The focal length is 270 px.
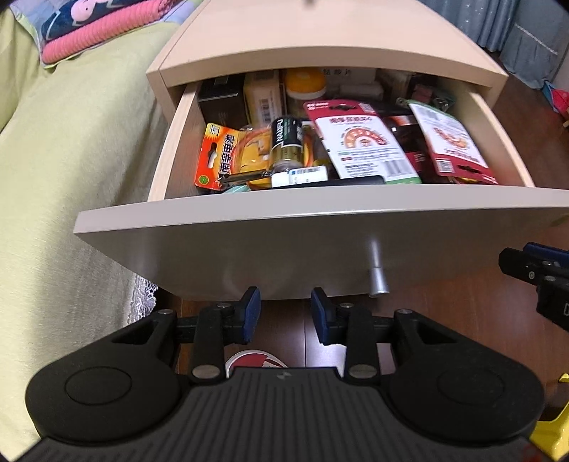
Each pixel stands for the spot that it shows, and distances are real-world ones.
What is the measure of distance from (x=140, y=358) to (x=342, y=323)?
0.071 meters

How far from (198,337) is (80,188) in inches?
13.92

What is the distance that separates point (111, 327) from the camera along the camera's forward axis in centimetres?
32.8

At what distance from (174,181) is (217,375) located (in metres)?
0.140

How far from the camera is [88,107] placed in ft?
1.064

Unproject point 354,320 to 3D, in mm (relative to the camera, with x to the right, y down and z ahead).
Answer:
(24, 32, 87)

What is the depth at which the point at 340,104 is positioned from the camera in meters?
0.192

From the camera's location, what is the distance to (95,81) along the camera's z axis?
1.183 feet

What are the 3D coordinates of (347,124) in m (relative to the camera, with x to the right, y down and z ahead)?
(0.044, -0.075, 0.178)

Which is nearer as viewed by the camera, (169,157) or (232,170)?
(169,157)

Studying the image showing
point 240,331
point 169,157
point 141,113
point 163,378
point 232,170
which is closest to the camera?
point 163,378

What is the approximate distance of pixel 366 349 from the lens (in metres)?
0.068

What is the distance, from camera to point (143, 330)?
0.256 feet

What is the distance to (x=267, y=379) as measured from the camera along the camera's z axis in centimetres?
5.7

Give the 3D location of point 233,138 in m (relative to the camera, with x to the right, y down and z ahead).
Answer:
(-0.046, -0.077, 0.218)

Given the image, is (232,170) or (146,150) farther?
(146,150)

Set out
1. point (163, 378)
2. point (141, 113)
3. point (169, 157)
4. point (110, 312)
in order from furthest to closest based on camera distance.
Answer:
point (141, 113), point (110, 312), point (169, 157), point (163, 378)

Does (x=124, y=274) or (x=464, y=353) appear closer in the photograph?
(x=464, y=353)

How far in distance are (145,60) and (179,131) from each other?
16.74 inches

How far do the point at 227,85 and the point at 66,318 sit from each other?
336 millimetres

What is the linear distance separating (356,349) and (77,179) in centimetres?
39.8

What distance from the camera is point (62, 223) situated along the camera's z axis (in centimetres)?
25.9

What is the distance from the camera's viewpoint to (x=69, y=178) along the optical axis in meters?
0.278
